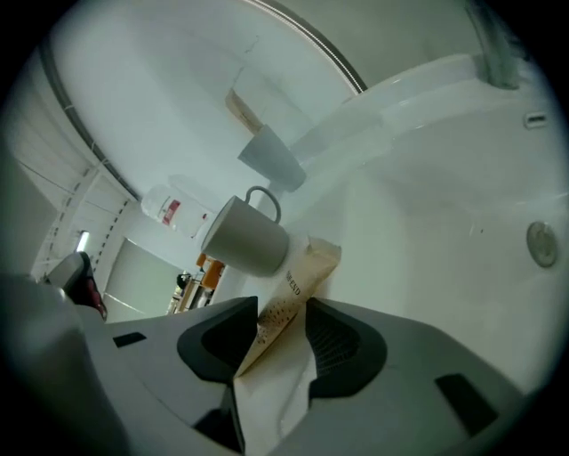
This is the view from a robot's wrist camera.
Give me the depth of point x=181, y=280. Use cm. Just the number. 279.9
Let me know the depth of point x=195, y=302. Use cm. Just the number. 281.2
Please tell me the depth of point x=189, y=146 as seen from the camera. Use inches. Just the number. 16.5
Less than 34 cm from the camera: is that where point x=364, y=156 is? Yes.
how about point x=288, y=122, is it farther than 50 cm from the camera No.
